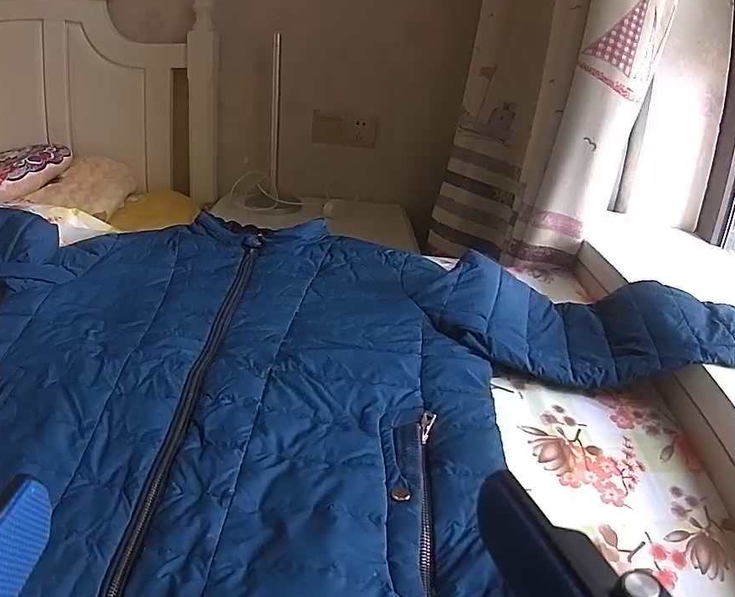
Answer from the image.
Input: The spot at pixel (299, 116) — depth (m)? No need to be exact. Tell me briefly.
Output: Somewhere near 1.3 meters.
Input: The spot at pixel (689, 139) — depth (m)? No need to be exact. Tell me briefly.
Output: Somewhere near 0.9 meters.
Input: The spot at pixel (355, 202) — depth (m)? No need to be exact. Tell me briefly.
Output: Somewhere near 1.4 meters.
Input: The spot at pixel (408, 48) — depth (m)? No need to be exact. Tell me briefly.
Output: Somewhere near 1.3 meters.
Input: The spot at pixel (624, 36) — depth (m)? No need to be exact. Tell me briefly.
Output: Somewhere near 0.6 meters.
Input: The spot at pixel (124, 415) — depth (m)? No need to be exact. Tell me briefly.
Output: Somewhere near 0.4 meters.
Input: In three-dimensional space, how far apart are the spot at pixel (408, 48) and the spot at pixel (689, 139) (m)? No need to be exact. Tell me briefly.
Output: They're about 0.7 meters apart.
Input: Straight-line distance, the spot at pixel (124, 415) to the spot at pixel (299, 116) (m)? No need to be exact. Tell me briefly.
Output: roughly 1.1 meters
